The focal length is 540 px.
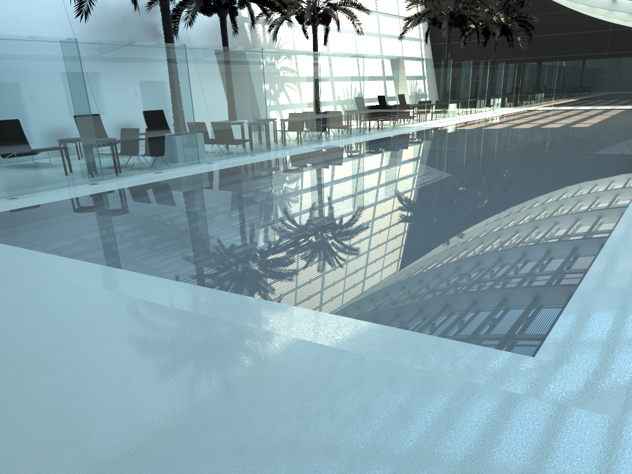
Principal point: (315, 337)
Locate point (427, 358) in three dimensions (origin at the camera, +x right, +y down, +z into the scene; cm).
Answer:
(73, 14, 351)

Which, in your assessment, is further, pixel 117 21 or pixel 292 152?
pixel 117 21

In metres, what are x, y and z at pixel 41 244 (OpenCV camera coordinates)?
(-3.45, -1.17, 6.75)

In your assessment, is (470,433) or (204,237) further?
(204,237)

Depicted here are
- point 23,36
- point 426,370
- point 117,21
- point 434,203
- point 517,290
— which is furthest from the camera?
point 117,21

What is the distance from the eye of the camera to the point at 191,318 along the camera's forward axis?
420 cm

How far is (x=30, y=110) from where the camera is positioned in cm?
985

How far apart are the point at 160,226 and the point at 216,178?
4.48 m

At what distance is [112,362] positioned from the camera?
3.56 metres

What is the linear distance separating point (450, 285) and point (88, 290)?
129 inches

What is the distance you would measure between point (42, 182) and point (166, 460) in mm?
9628

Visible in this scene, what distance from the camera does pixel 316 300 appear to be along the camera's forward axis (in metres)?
4.60

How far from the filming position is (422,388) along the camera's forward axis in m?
3.11

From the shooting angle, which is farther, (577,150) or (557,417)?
(577,150)

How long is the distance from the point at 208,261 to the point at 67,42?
7379 mm

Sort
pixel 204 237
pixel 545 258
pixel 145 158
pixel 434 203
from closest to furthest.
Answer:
pixel 545 258 < pixel 204 237 < pixel 434 203 < pixel 145 158

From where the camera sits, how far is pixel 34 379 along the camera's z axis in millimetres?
3383

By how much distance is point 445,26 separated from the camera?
83.9 ft

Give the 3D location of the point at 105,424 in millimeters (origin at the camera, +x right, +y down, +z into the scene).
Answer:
(-1131, 468, 2886)

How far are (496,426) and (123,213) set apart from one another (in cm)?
719

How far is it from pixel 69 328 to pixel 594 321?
3933 mm

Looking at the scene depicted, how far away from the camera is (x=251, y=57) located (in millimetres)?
14272

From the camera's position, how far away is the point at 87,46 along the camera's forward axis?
10.5 metres
